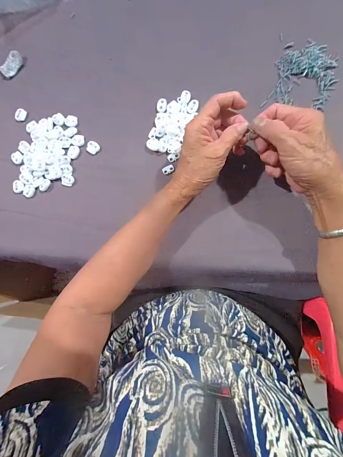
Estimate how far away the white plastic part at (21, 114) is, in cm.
38.2
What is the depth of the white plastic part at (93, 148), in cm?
35.7
